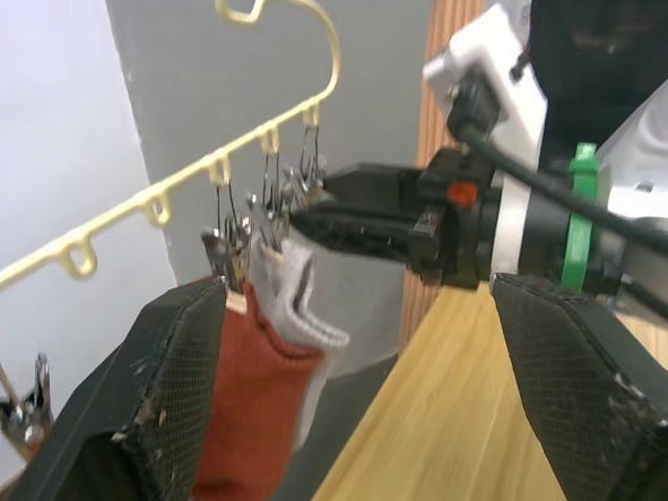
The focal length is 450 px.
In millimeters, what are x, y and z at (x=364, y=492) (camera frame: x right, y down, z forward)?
(22, 172, 313)

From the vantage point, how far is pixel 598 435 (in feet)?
0.217

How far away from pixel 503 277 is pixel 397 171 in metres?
0.119

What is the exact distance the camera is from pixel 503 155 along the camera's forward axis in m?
0.151

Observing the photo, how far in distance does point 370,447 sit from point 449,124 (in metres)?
0.269

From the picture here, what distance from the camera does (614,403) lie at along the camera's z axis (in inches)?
2.49

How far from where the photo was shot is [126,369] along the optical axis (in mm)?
65

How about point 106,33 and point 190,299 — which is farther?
point 106,33

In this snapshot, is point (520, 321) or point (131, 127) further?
point (131, 127)

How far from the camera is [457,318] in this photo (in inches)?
18.35

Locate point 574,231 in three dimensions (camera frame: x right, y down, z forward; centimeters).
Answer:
(9.3, -0.7, 17.1)

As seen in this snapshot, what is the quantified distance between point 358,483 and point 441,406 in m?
0.098

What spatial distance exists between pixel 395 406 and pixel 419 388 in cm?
3.1

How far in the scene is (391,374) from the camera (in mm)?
402

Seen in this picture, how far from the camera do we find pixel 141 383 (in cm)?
6.2

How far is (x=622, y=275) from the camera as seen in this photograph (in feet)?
0.565

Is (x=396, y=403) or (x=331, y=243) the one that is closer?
(x=331, y=243)

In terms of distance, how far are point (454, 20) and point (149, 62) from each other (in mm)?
639

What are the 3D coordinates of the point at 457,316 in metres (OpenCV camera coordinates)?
(0.130, 0.069, 0.469)

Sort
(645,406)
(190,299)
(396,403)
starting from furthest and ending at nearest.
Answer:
(396,403), (190,299), (645,406)

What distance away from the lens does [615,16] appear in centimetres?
92.6

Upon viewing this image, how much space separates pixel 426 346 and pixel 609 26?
2.990ft

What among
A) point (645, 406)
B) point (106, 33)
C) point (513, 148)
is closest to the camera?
point (645, 406)
